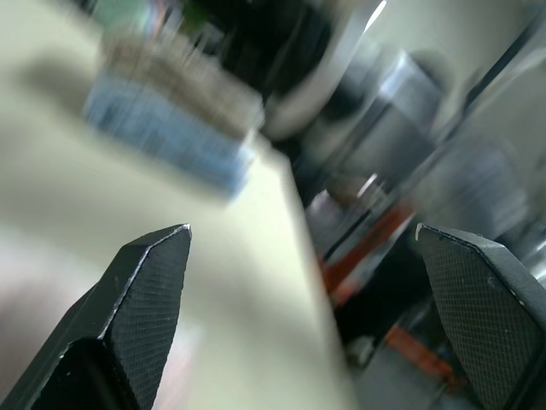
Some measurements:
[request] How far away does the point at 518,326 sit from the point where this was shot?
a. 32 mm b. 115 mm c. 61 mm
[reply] c
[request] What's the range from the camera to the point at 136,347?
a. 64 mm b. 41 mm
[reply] a
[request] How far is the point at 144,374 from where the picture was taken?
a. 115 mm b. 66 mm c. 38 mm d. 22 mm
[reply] b
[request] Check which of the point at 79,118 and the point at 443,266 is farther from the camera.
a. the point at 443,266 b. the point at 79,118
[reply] b
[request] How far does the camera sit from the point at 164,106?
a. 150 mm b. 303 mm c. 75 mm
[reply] b
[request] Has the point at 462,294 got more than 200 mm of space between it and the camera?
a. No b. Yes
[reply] a
